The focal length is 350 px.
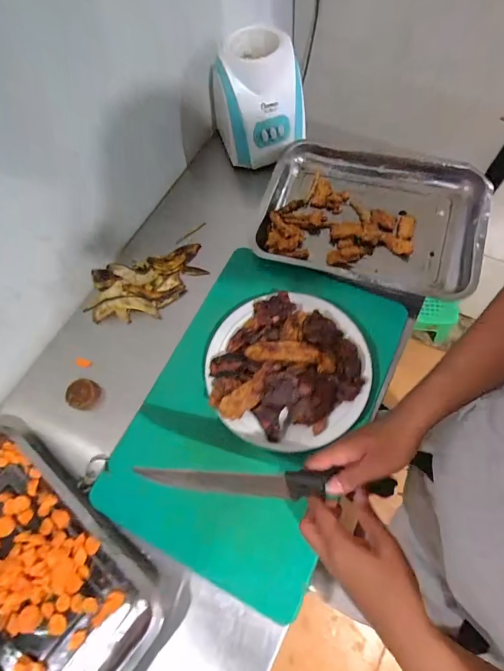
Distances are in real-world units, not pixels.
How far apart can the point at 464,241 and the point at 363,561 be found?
1.596 feet

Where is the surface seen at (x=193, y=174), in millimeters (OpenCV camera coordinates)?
(-109, -303, 659)

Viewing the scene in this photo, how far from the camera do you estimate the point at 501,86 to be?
69.3 cm

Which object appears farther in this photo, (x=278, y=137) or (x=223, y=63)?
(x=278, y=137)

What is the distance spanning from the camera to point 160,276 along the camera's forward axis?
1.867 ft

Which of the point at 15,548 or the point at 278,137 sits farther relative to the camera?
the point at 278,137

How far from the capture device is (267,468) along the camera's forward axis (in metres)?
0.458

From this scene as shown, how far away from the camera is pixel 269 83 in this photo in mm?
533

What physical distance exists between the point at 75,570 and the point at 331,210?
642 millimetres

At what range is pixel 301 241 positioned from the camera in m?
0.595

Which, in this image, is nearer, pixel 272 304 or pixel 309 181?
pixel 272 304

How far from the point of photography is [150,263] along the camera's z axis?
0.566 meters

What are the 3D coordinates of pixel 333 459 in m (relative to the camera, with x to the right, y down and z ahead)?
(0.085, 0.130, 0.368)

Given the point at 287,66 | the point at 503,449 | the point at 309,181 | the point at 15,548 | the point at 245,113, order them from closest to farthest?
the point at 503,449
the point at 15,548
the point at 287,66
the point at 245,113
the point at 309,181

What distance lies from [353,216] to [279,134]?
186 mm

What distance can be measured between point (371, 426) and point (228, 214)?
491mm

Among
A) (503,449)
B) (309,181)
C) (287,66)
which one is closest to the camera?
(503,449)

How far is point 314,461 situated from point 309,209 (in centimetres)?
43.1

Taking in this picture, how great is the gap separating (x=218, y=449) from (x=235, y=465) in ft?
0.102

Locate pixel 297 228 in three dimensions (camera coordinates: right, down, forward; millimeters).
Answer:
(77, -182, 598)

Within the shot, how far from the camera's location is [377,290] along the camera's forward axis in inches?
21.15

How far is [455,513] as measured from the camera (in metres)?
0.293

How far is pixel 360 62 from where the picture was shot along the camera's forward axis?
69.6 cm
